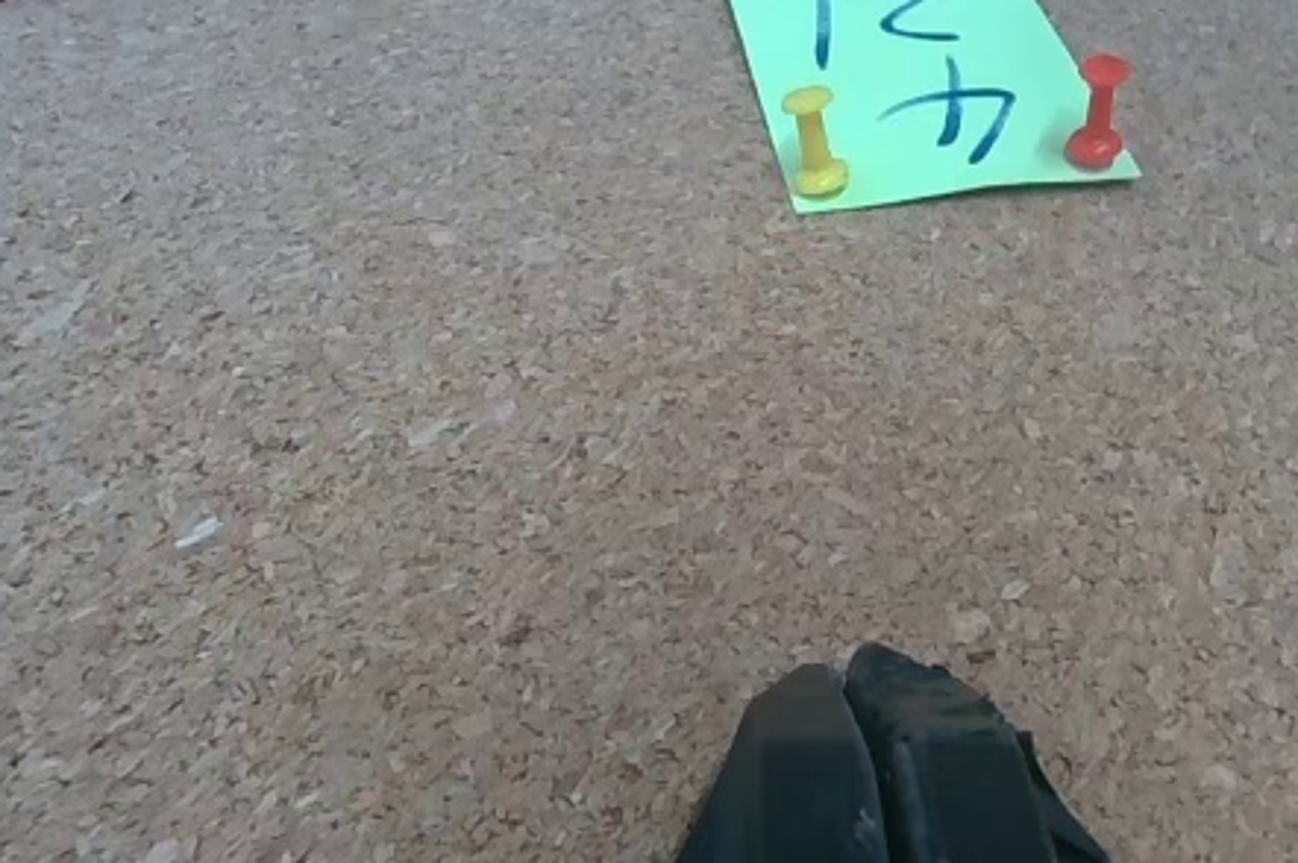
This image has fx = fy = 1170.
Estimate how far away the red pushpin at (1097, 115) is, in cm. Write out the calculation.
Physical size ≈ 1.5 cm
Opposite edges: (1093, 169), (1102, 55)
Size in pixels = √((1102 − 1093)² + (169 − 55)²) = 114 px
Depth = focal length × physical size ÷ size in pixels = 1170 × 1.5 ÷ 114 = 15.4 cm
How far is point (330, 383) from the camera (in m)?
0.129
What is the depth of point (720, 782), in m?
0.083
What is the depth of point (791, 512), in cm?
12.1
